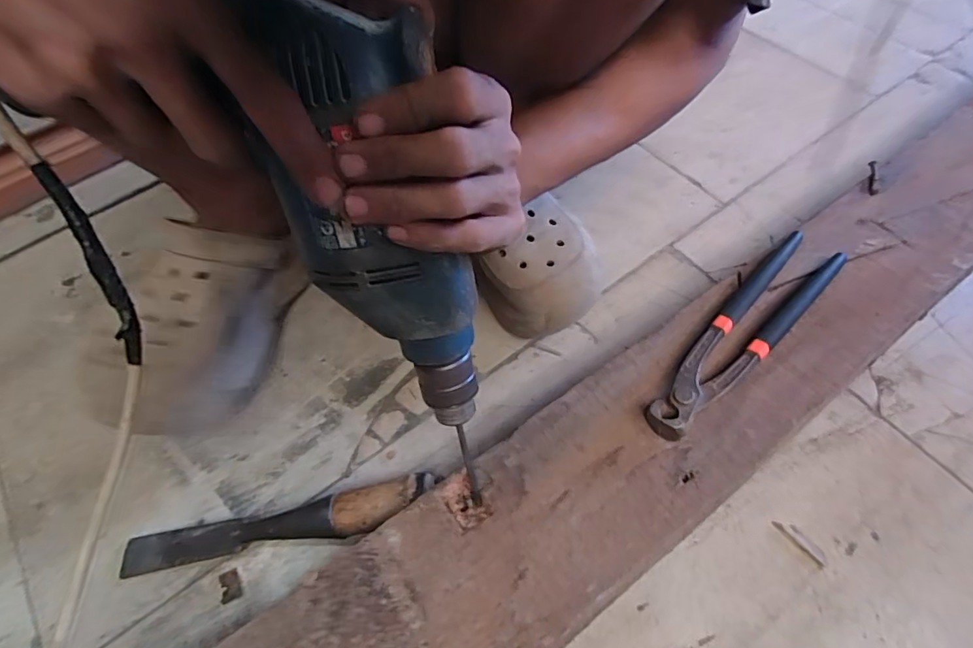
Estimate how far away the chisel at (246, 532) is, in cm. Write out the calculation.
Endpoints: (121, 561), (428, 490)
Actual size ≈ 23.6 cm
Size in the image = √((428 - 121)² + (561 - 490)²) = 315 px
Focal length ≈ 520 px
Distance = focal length × actual size / size in the image = 520 × 23.6 / 315 = 39.0 cm
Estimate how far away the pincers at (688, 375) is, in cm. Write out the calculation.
Endpoints: (834, 253), (672, 441)
Actual size ≈ 18.6 cm
Size in the image = √((834 - 672)² + (441 - 253)²) = 248 px
Distance = focal length × actual size / size in the image = 520 × 18.6 / 248 = 39.0 cm
